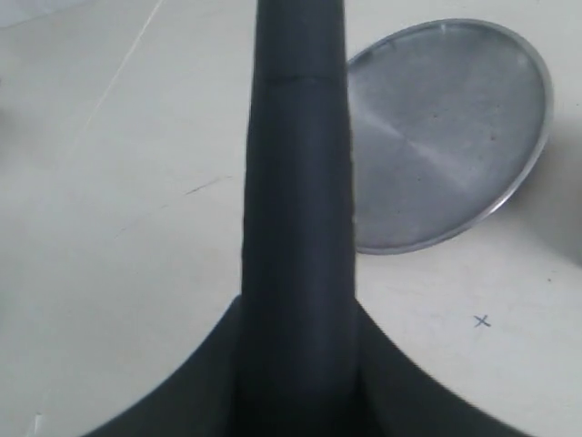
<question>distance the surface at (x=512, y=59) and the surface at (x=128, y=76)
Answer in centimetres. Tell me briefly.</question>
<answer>They're about 59.6 centimeters apart.</answer>
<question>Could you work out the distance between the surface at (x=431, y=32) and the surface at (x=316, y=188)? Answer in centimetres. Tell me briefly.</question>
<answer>About 34.8 centimeters apart.</answer>
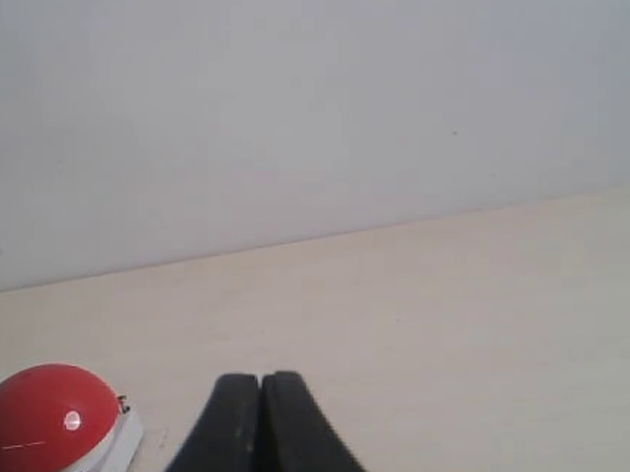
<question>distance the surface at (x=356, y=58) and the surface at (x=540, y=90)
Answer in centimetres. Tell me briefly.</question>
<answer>They're about 15.8 centimeters apart.</answer>
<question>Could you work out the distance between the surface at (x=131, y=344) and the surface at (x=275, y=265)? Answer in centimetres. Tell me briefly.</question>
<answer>About 15.2 centimeters apart.</answer>
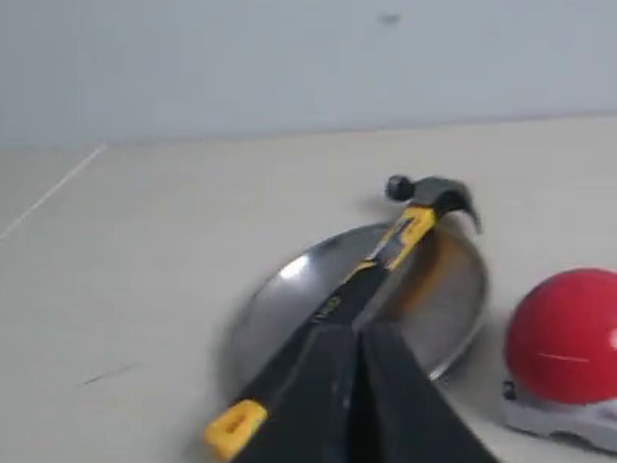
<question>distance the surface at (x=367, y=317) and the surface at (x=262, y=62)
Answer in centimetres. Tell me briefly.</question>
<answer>They're about 37.7 centimeters apart.</answer>
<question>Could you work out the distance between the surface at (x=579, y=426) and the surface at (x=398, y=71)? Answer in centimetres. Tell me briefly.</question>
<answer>About 43.9 centimeters apart.</answer>
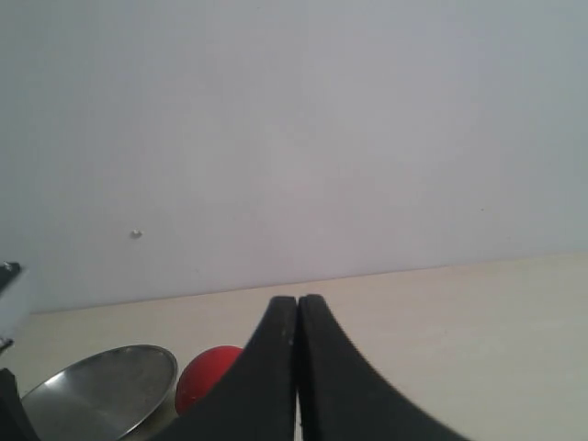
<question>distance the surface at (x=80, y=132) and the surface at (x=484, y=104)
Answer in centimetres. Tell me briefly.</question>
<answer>They're about 59.9 centimeters apart.</answer>
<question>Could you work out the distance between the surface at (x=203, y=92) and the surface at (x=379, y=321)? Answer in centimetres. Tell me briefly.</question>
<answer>About 40.0 centimeters apart.</answer>
